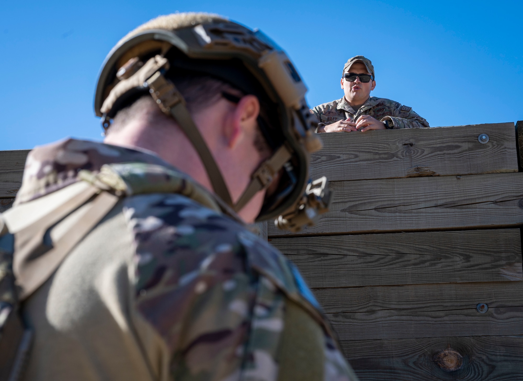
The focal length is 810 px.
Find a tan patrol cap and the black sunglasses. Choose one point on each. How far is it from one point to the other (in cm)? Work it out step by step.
Tan patrol cap: at (359, 60), depth ≈ 434.6 cm
Black sunglasses: at (361, 77), depth ≈ 433.8 cm
Gap across the image ≈ 9.4 cm
Depth gap = 434.6 − 433.8 = 0.8 cm
Total distance = √(gap across the image² + depth gap²) = √(9.4² + 0.8²) = 9.4 cm
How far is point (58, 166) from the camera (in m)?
2.062
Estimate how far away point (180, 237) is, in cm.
194.0
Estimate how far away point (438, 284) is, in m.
3.046
